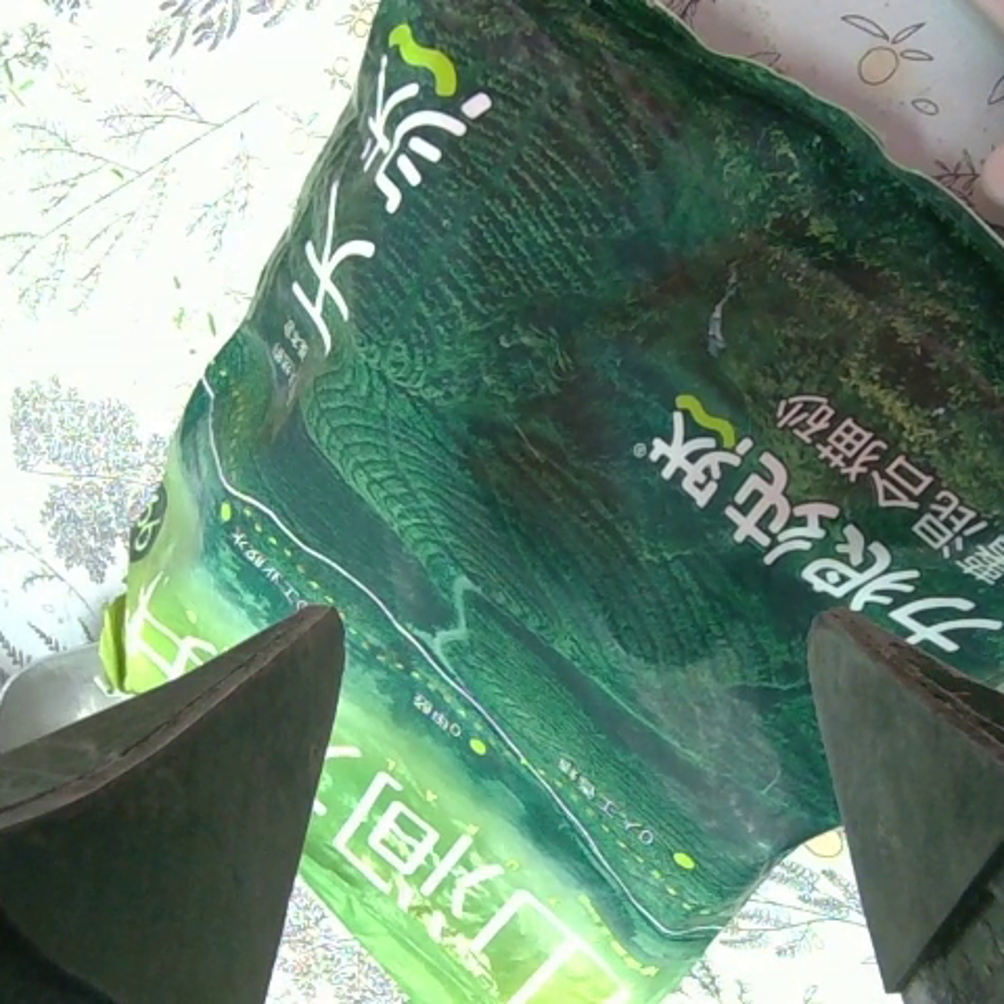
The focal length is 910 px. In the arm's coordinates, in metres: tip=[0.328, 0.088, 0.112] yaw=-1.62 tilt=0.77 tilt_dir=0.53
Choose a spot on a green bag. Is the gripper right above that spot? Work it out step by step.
Green bag: pixel (647, 392)
Going straight down, the gripper lands at: (639, 579)
Gap right in the picture ≈ -0.004 m
Gap up in the picture ≈ 0.034 m
Picture right, in the arm's axes = (cos(yaw), sin(yaw)) = (cos(-1.62), sin(-1.62)) = (-0.049, -0.999)
Picture up, in the arm's axes = (-sin(yaw), cos(yaw)) = (0.999, -0.049)
Move = gap right · picture right + gap up · picture up = -0.004 · (-0.049, -0.999) + 0.034 · (0.999, -0.049) = (0.034, 0.002) m
New position = tip + move = (0.328, 0.088) + (0.034, 0.002) = (0.362, 0.090) m
Distance to move = √(0.034² + 0.002²) = 0.034 m
Lined up (within 0.02 m)? 0.034 ≥ 0.02, so no
